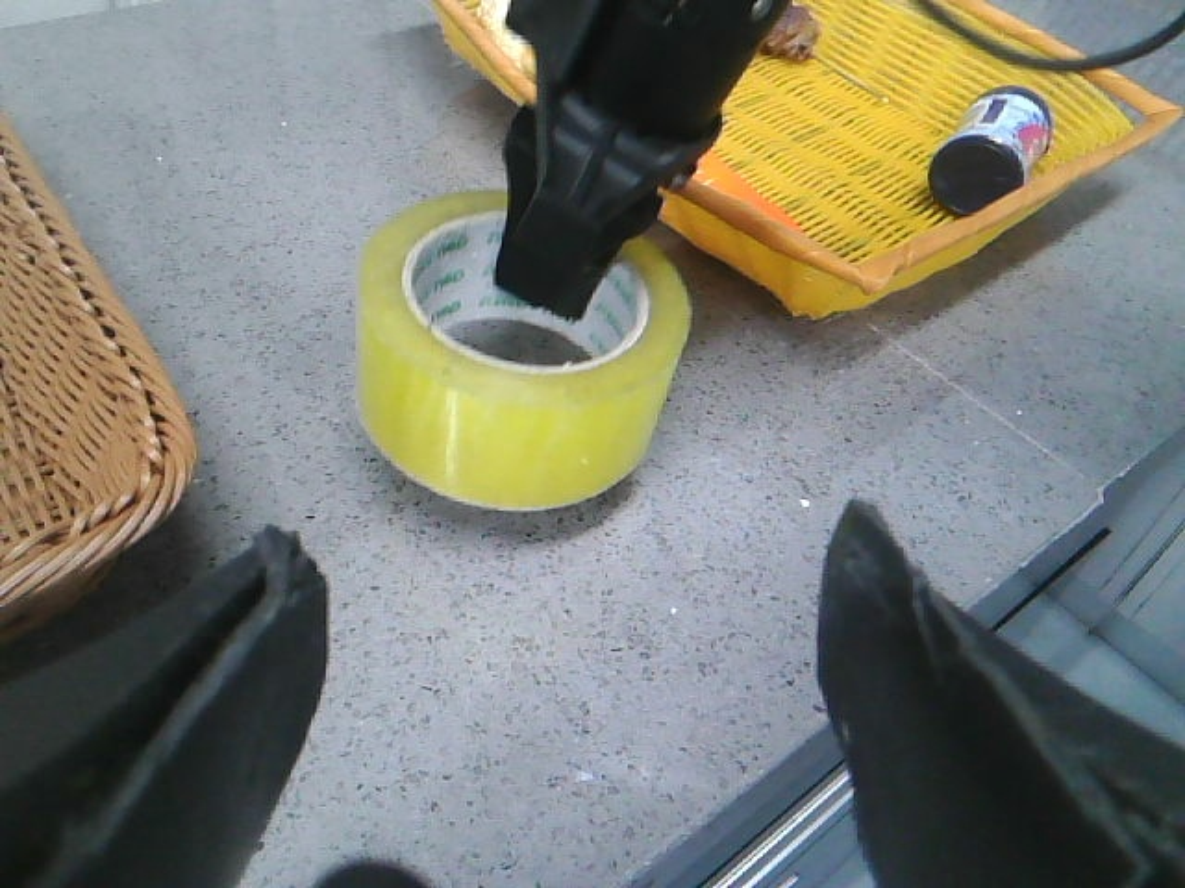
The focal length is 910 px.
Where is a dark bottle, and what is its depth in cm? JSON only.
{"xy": [993, 150], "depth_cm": 46.2}
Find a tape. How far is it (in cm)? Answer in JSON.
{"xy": [519, 382], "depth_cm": 27.1}
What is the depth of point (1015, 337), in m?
0.436
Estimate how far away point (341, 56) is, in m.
0.590
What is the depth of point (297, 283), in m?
0.424
